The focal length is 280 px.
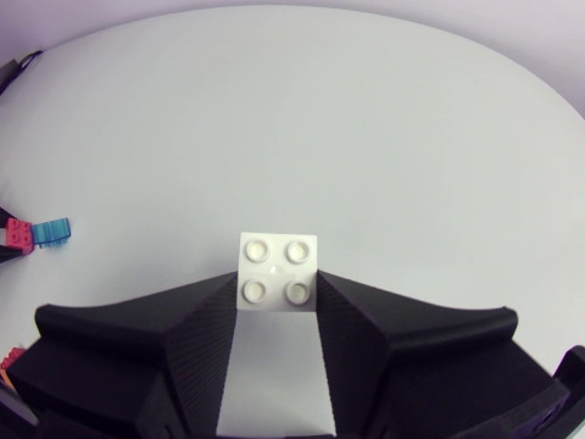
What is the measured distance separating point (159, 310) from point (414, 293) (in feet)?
0.555

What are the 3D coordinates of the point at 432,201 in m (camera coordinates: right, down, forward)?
(0.112, -0.013, 0.202)

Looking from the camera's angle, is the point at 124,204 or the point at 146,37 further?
the point at 146,37

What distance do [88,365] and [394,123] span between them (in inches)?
10.46

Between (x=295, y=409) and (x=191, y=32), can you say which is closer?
(x=295, y=409)

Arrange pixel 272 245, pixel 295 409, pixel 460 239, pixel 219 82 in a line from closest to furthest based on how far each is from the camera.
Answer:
pixel 272 245 < pixel 295 409 < pixel 460 239 < pixel 219 82

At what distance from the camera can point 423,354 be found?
0.040 m

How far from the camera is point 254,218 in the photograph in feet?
0.673

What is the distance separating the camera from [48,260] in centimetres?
19.8

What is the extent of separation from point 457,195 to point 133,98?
1.208ft

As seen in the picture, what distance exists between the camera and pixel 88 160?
24.5 centimetres

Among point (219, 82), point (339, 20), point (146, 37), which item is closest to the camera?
point (219, 82)

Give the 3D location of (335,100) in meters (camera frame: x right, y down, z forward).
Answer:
(0.043, -0.115, 0.250)

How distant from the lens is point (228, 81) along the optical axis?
0.273 meters

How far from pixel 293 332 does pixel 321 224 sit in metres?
0.078

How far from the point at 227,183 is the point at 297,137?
73mm

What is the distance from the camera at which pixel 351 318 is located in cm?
6.8

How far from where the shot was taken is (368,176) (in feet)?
0.703

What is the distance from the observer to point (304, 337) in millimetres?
170

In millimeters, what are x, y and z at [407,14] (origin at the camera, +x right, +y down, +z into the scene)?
(194, -331, 333)

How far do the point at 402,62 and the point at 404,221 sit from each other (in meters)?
0.208

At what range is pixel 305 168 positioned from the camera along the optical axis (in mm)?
220

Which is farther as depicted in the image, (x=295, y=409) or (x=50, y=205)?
(x=50, y=205)
